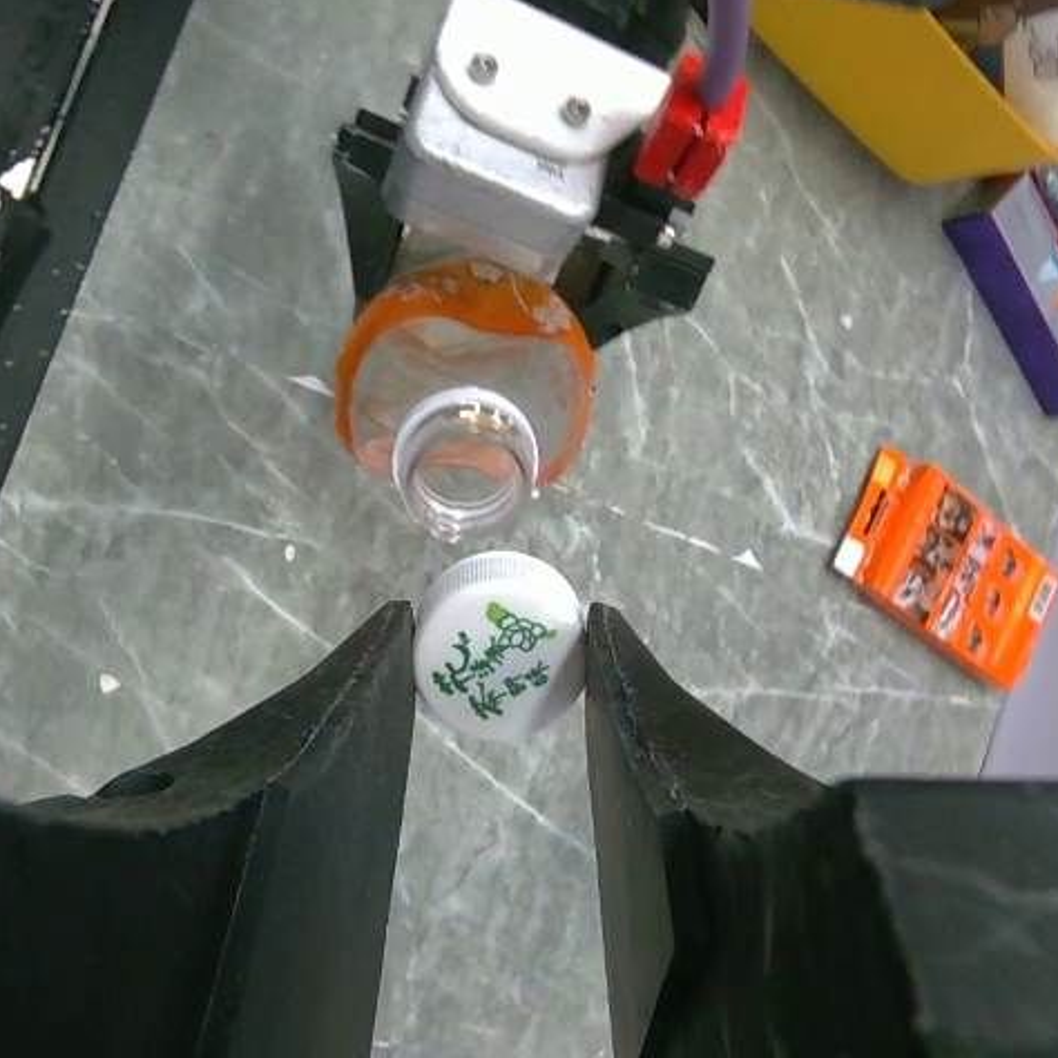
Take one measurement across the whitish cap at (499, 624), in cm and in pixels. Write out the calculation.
True span ≈ 3.3 cm
Endpoints: (496, 742), (502, 550)
Span in pixels = sqrt((502 - 496)^2 + (742 - 550)^2) = 192 px
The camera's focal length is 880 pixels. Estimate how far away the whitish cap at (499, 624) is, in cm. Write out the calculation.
Depth = focal length * true span / span in pixels = 880 * 3.3 / 192 = 15.1 cm
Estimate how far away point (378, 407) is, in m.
0.20
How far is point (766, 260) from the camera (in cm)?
56.5
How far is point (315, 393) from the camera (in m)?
0.46
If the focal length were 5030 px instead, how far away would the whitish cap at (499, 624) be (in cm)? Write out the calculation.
Depth = focal length * true span / span in pixels = 5030 * 3.3 / 192 = 86.5 cm
